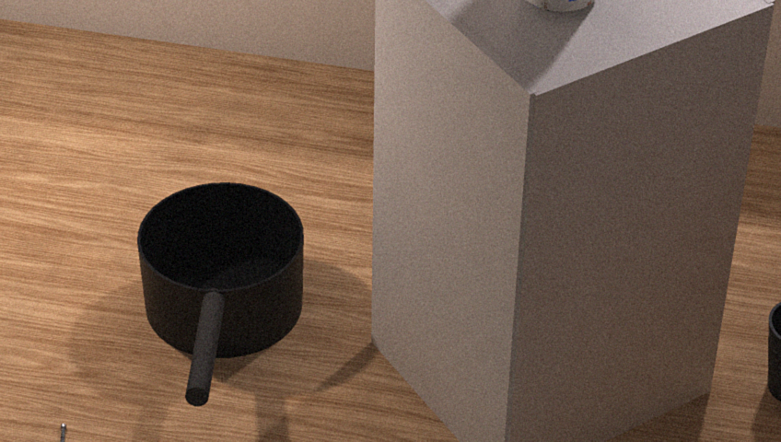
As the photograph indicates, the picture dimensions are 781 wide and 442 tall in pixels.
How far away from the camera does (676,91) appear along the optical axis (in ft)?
5.776

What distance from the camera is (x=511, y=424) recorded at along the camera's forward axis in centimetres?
191.2

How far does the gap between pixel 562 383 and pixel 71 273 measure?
0.579 metres

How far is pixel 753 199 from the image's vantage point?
2.304m

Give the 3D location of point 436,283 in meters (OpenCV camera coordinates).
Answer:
(0.043, 0.059, 1.938)

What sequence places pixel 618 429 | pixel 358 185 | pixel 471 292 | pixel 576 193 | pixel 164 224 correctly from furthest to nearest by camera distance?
1. pixel 358 185
2. pixel 164 224
3. pixel 618 429
4. pixel 471 292
5. pixel 576 193

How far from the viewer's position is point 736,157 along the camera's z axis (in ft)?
6.120

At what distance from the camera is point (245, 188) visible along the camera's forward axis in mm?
2161

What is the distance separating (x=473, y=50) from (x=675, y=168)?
0.764ft

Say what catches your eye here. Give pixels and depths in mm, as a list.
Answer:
- pot [221, 256]: 2211 mm

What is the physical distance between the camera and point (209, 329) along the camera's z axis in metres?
1.977

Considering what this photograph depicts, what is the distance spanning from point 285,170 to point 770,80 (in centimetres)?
56.7

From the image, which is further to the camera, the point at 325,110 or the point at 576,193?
the point at 325,110

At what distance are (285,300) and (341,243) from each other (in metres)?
0.164

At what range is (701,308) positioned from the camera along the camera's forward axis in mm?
1977

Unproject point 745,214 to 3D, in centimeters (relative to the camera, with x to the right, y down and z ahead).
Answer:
(39.5, -0.8, 228.4)

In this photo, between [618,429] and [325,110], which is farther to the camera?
[325,110]

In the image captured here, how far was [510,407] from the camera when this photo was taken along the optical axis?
1901 millimetres
